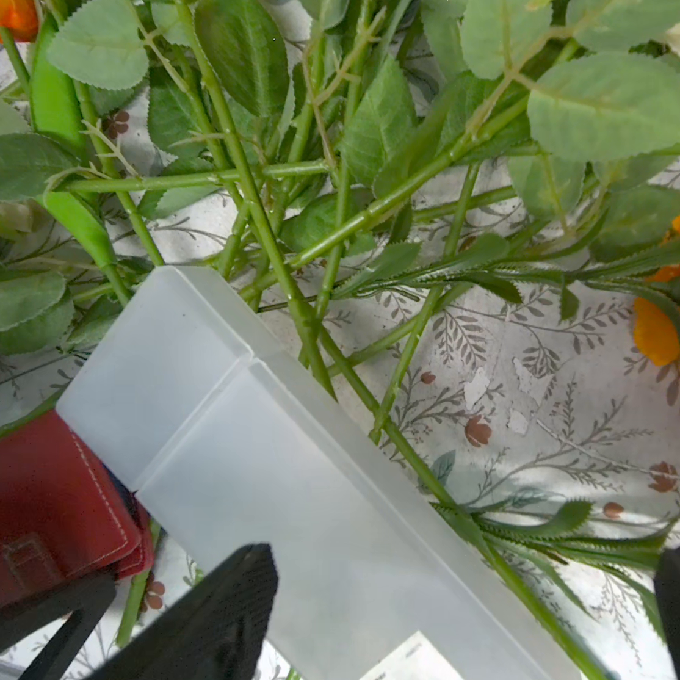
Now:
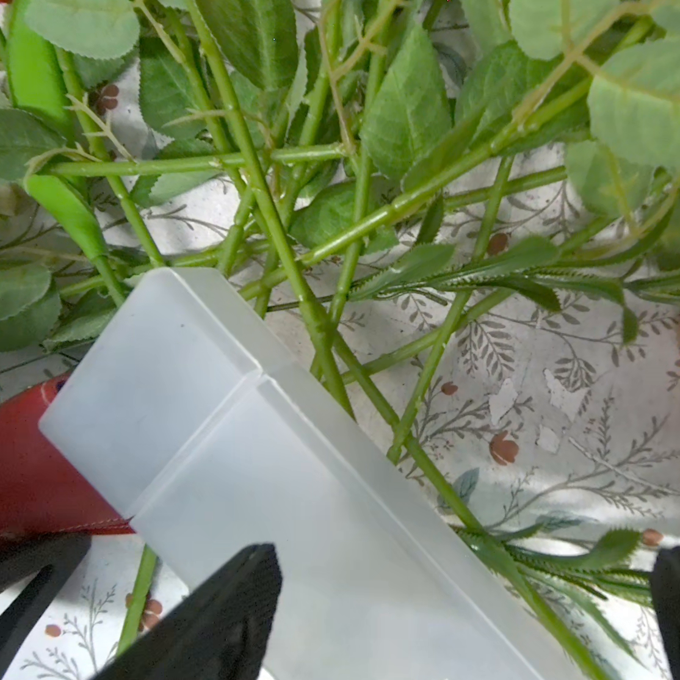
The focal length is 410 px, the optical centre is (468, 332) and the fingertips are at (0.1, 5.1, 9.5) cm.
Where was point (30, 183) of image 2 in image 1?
[48, 199]
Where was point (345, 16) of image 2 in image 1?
[326, 51]
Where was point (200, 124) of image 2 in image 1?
[201, 144]
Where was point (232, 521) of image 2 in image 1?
[228, 493]
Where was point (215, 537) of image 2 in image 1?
[212, 508]
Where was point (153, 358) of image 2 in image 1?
[157, 345]
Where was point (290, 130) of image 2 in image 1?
[281, 149]
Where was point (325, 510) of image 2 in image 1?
[310, 484]
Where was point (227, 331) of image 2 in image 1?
[223, 319]
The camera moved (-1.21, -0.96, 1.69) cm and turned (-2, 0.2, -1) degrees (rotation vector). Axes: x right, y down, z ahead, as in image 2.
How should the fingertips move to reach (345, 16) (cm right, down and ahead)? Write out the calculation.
Match in image 1: (326, 51)
Lens distortion: small
Without the rotation = (326, 51) rotated by (2, -0.2, 1) degrees = (326, 27)
Shift in x = 326 − 345 = -19 px
Pixels from centre = 326 − 468 = -142 px
Depth = (focal length × move right − pixels from centre × move ahead) / shift = (410 × (-1.21) − (-142) × 1.69) / (-19) = (-496.1 − (-239.98)) / (-19) = -256.12 / (-19) = 13.5 cm
Right of the camera ≈ -4.1 cm
Down from the camera ≈ -9.7 cm
From the fingertips = (right, down, depth) − fingertips = (-4.1, -9.7, 13.5) − (0.1, 5.1, 9.5) = (-4.2, -14.8, 4.0) cm
Between the fingers? no
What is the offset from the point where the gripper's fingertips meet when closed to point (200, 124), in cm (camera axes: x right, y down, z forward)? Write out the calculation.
Match in image 1: (201, 144)
Lens distortion: small
Without the rotation = (201, 144) rotated by (2, -0.2, 1) degrees = (198, 121)
Shift in y = 121 − 124 = -3 px, too small to triangulate
Depth ≈ 18.4 cm
Right of the camera ≈ -12.0 cm
Down from the camera ≈ -8.7 cm
From the fingertips = (right, down, depth) − fingertips = (-12.0, -8.7, 18.4) − (0.1, 5.1, 9.5) = (-12.1, -13.8, 8.9) cm
Between the fingers? no
